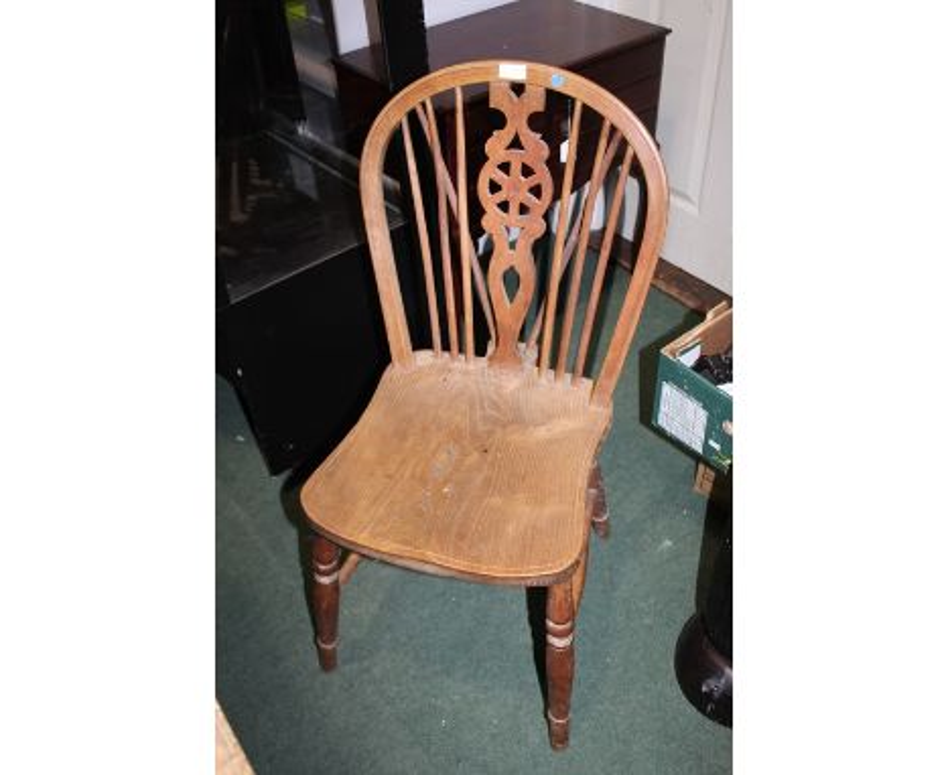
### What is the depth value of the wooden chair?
1.73 metres

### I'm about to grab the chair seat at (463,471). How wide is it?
0.39 metres

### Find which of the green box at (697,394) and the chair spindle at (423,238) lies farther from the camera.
The green box

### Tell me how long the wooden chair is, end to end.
0.94 metres

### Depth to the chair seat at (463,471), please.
1.62 metres

